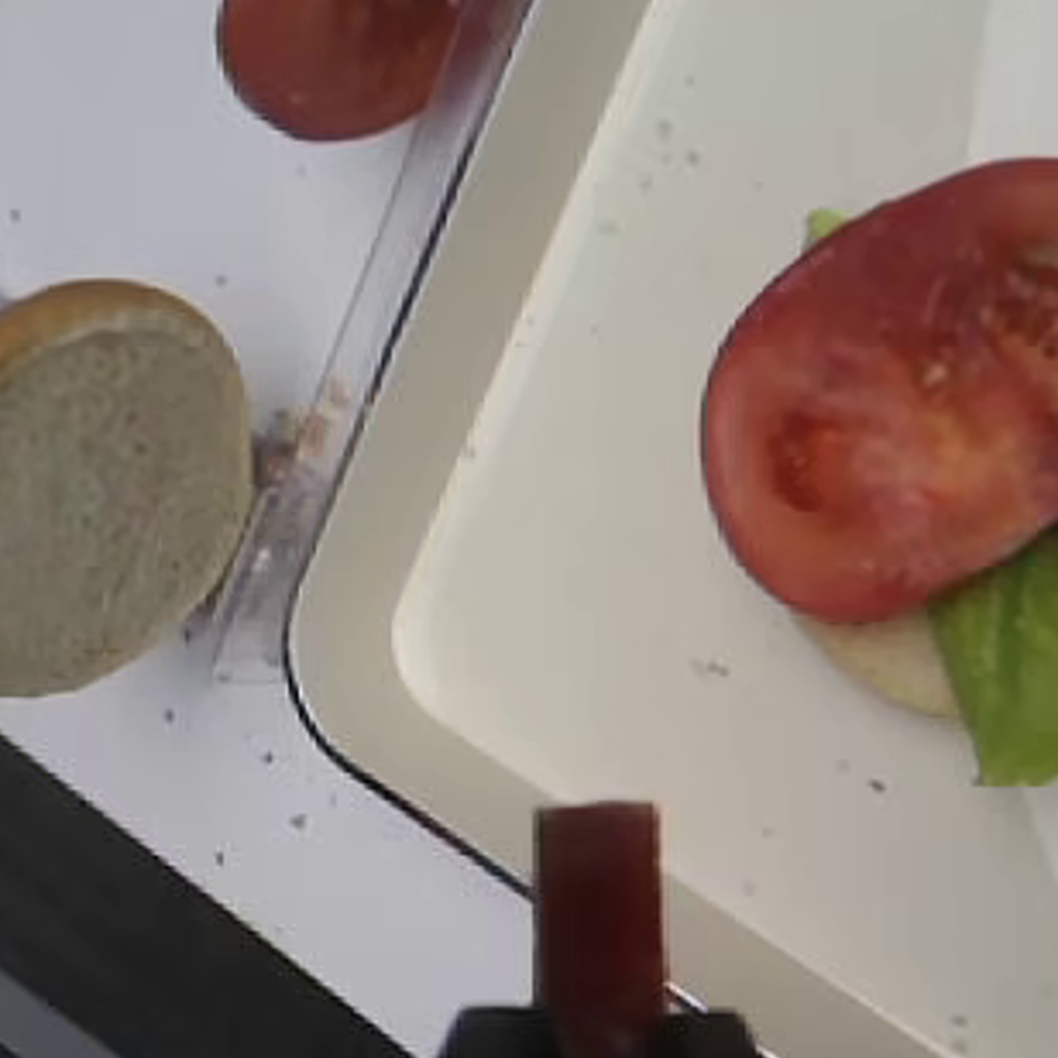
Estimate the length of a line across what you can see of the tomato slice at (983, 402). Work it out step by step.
Real span ≈ 5.9 cm
Edge pixels: (895, 200), (1039, 527)
Span in the image = √((1039 − 895)² + (527 − 200)²) = 357 px
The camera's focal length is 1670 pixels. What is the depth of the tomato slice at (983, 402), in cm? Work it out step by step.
Depth = focal length × real span ÷ span in the image = 1670 × 5.9 ÷ 357 = 27.6 cm
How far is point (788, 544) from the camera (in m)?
0.28
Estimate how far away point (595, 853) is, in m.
0.11
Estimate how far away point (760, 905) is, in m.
0.32
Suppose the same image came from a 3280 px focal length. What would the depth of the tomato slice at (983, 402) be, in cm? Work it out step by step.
Depth = focal length × real span ÷ span in the image = 3280 × 5.9 ÷ 357 = 54.2 cm
